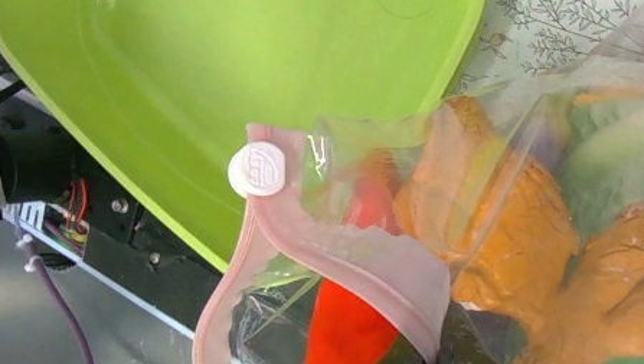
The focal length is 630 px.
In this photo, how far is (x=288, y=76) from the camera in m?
0.490

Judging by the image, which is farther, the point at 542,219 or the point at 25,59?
the point at 25,59

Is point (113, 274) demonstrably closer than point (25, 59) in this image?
No

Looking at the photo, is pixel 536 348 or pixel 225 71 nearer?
pixel 536 348

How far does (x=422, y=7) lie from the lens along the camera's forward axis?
0.428 meters

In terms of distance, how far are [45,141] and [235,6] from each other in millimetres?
205

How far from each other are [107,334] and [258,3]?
1.099ft

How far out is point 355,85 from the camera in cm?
46.0

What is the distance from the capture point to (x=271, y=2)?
494 mm

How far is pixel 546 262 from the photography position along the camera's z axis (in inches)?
8.60

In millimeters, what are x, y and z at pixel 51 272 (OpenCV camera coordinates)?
(-254, 89, 647)

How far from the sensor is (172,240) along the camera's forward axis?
1.835 ft

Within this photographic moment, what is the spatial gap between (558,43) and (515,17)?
3.4cm

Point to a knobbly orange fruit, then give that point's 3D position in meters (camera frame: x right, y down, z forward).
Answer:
(613, 292), at (0.106, 0.040, 0.211)

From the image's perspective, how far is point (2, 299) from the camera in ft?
2.261

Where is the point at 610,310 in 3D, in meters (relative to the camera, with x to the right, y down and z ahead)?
(0.104, 0.046, 0.208)

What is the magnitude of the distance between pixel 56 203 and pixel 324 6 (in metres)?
0.311

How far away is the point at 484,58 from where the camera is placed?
0.410m

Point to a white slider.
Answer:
(258,170)
